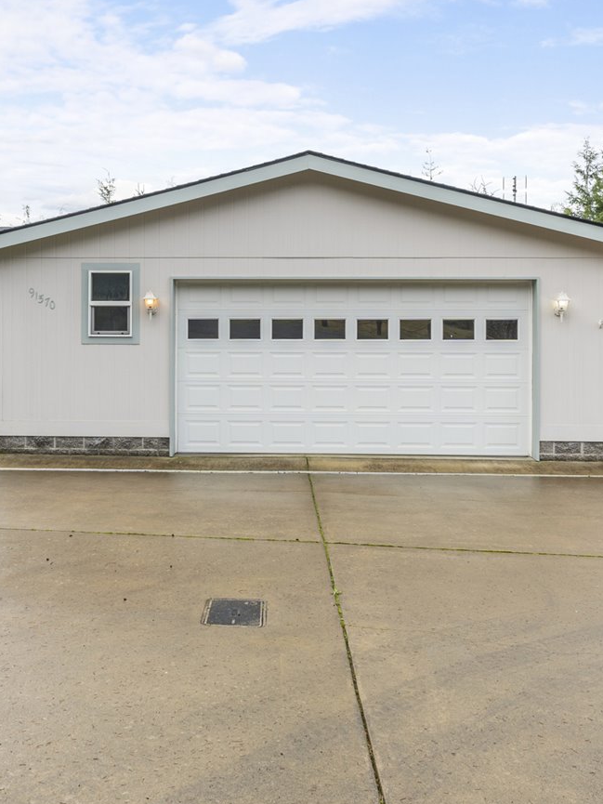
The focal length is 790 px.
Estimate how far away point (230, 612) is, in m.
4.395
